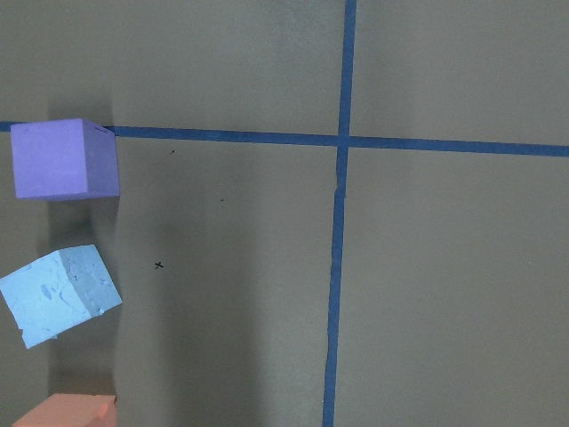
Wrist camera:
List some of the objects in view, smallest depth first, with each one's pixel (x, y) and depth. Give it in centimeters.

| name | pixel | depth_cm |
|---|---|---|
| purple cube | [68, 159] | 32.5 |
| light blue cube | [63, 289] | 32.8 |

